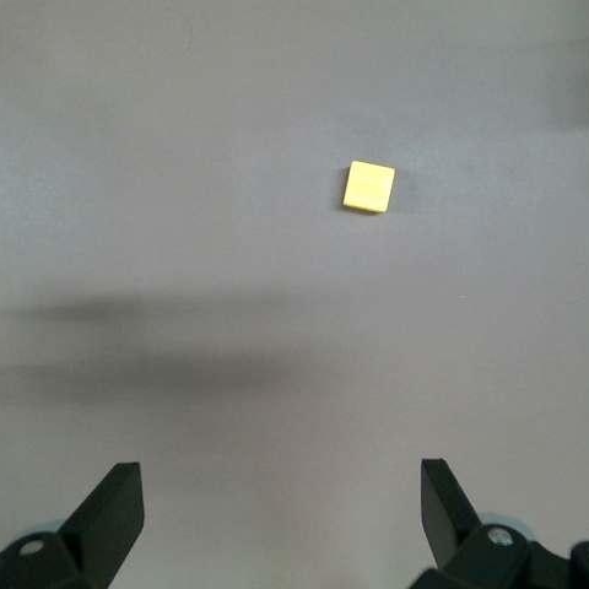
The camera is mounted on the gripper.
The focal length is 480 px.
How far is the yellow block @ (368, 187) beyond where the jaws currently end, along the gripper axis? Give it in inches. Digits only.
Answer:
15.4
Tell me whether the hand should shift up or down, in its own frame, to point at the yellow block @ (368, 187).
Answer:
up
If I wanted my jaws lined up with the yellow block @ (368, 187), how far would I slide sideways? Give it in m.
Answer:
right by 0.077
